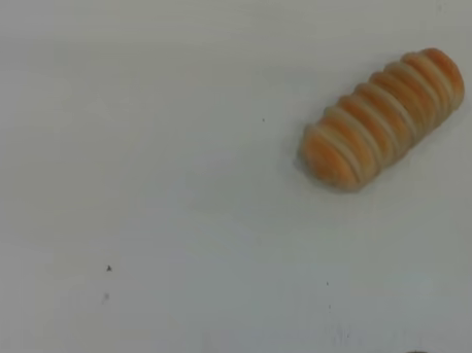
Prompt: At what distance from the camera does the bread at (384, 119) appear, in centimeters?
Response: roughly 46.4 cm

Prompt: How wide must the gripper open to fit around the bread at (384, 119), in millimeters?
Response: roughly 63 mm

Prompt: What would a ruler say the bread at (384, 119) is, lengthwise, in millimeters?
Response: roughly 145 mm

